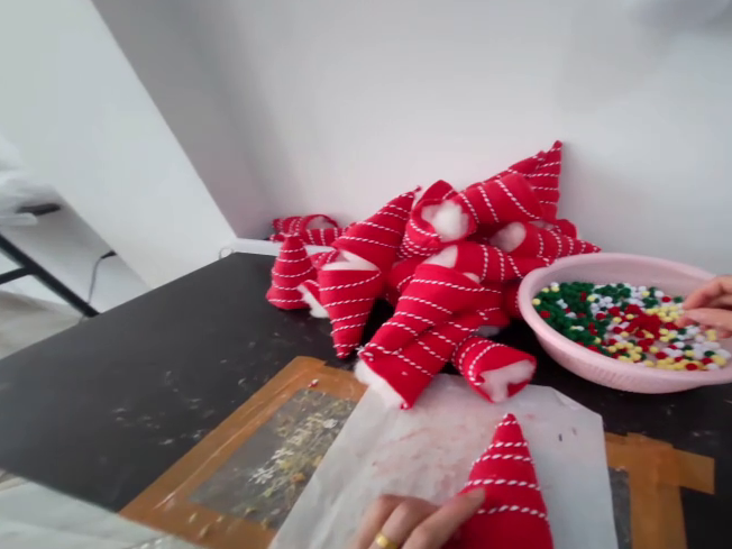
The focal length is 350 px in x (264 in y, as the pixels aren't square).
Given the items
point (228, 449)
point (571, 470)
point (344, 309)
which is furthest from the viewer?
point (344, 309)

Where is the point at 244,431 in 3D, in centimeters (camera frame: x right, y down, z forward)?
(-11.8, 21.2, 39.8)

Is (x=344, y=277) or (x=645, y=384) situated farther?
(x=344, y=277)

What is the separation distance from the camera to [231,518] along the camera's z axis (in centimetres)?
31.4

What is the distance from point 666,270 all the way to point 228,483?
56.3 cm

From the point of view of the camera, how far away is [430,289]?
381 mm

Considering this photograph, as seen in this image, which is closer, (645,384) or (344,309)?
(645,384)

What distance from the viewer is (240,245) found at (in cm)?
83.9

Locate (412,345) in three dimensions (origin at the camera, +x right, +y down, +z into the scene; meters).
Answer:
(0.049, 0.102, 0.381)

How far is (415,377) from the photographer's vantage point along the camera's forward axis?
14.28 inches

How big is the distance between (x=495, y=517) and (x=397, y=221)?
41.4 centimetres

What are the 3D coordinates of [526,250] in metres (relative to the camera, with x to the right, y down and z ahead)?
(0.204, -0.044, 0.429)

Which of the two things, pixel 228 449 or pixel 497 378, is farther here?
pixel 228 449

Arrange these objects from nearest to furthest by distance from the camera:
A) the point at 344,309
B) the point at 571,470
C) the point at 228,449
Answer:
1. the point at 571,470
2. the point at 228,449
3. the point at 344,309

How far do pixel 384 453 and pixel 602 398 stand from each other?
0.801 ft

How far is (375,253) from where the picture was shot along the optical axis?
1.587 ft

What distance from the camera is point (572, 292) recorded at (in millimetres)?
441

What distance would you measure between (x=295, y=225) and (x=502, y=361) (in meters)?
0.582

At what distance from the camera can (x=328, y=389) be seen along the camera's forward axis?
0.427m

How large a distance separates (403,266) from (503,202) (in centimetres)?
16.8

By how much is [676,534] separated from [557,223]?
1.578 feet

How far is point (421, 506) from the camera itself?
214 millimetres

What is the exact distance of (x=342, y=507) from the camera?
0.963 ft
